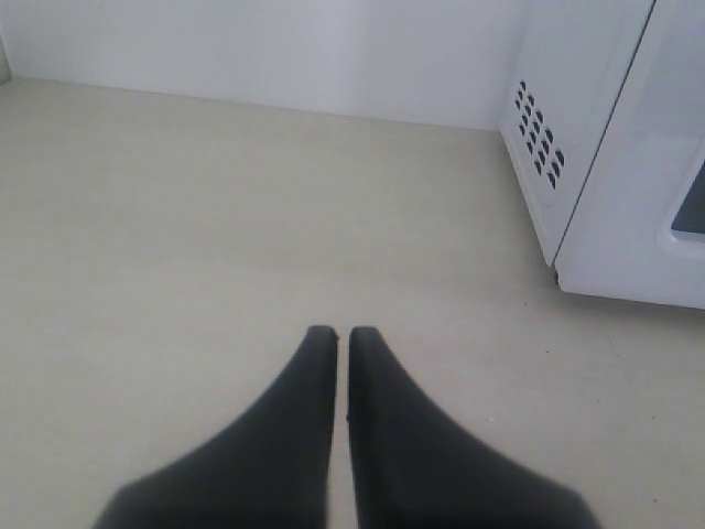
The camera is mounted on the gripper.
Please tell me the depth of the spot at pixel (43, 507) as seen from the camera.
approx. 9.8 in
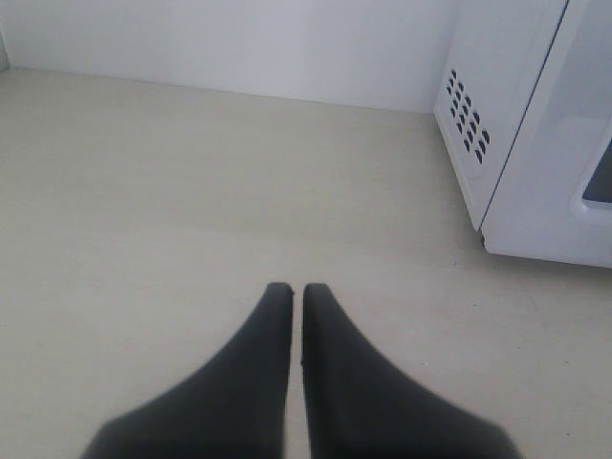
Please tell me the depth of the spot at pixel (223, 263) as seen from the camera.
approx. 14.6 in
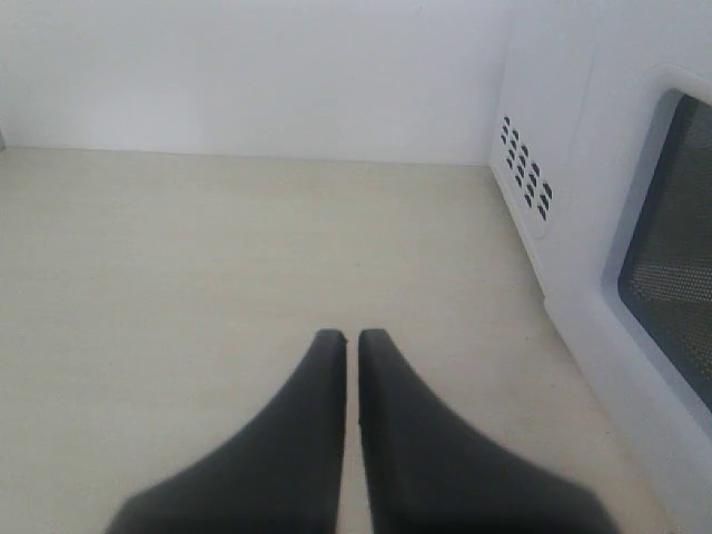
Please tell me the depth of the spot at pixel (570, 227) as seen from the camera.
approx. 14.8 in
